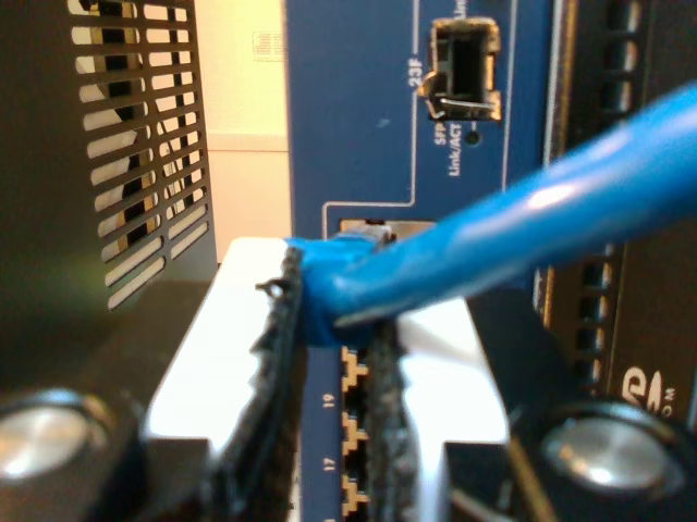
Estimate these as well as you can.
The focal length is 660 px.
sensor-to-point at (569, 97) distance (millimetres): 102
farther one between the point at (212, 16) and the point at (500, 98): point at (212, 16)
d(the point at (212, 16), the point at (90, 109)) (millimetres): 2212
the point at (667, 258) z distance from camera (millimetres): 105
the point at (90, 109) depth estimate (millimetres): 351
